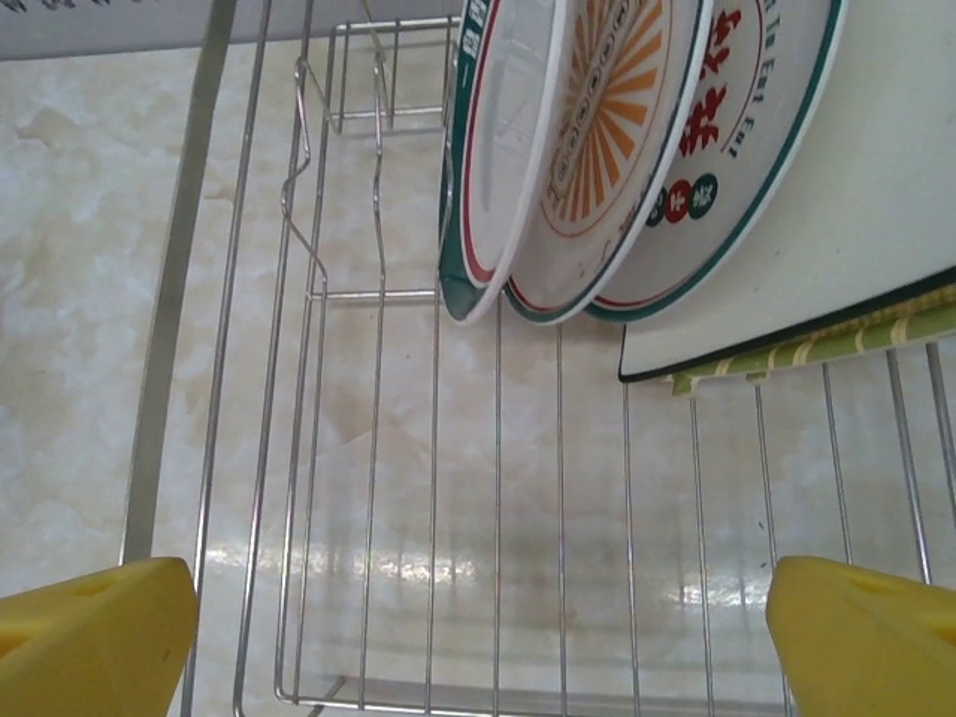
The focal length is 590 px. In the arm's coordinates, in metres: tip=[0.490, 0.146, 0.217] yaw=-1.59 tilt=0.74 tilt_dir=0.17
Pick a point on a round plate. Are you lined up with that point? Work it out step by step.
Round plate: pixel (768, 56)
Where the gripper would land, going straight down: (546, 548)
Error right in the image ≈ 0.084 m
Error up in the image ≈ 0.156 m
Image right, in the arm's axes = (cos(yaw), sin(yaw)) = (cos(-1.59), sin(-1.59)) = (-0.019, -1.000)
Image up, in the arm's axes = (-sin(yaw), cos(yaw)) = (1.000, -0.019)
Move = error right × image right + error up × image up = 0.084 × (-0.019, -1.000) + 0.156 × (1.000, -0.019) = (0.154, -0.087) m
Target = tip + move = (0.490, 0.146) + (0.154, -0.087) = (0.644, 0.059) m
Distance to move = √(0.154² + (-0.087)²) = 0.177 m
Lined up (within 0.02 m)? 0.177 ≥ 0.02, so no
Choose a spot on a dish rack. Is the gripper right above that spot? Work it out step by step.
Dish rack: pixel (586, 529)
Where the gripper would land, going straight down: (546, 548)
Error right in the image ≈ 0.020 m
Error up in the image ≈ 0.008 m
Image right, in the arm's axes = (cos(yaw), sin(yaw)) = (cos(-1.59), sin(-1.59)) = (-0.019, -1.000)
Image up, in the arm's axes = (-sin(yaw), cos(yaw)) = (1.000, -0.019)
Move = error right × image right + error up × image up = 0.020 × (-0.019, -1.000) + 0.008 × (1.000, -0.019) = (0.008, -0.020) m
Target = tip + move = (0.490, 0.146) + (0.008, -0.020) = (0.498, 0.126) m
Distance to move = √(0.008² + (-0.020)²) = 0.022 m
Lined up (within 0.02 m)? 0.022 ≥ 0.02, so no
